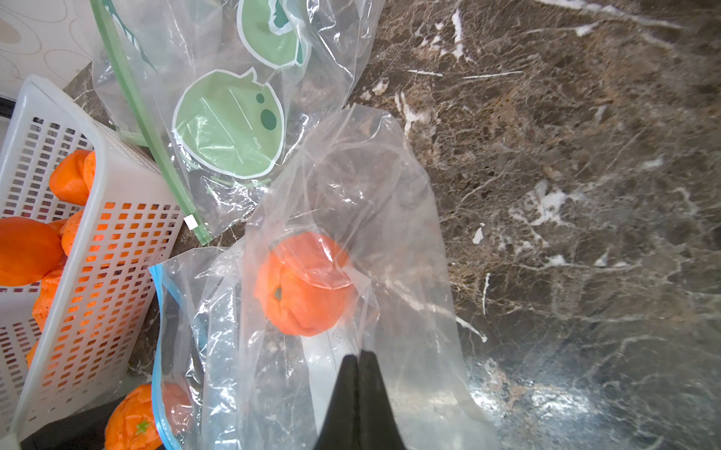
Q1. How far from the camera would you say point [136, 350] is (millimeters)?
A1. roughly 343 mm

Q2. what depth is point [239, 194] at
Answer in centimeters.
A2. roughly 26.9 cm

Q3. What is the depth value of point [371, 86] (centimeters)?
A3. roughly 23.1 cm

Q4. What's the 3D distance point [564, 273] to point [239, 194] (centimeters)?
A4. roughly 28.7 cm

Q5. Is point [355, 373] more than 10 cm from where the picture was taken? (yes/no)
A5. no

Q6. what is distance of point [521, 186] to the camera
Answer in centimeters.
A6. roughly 17.6 cm

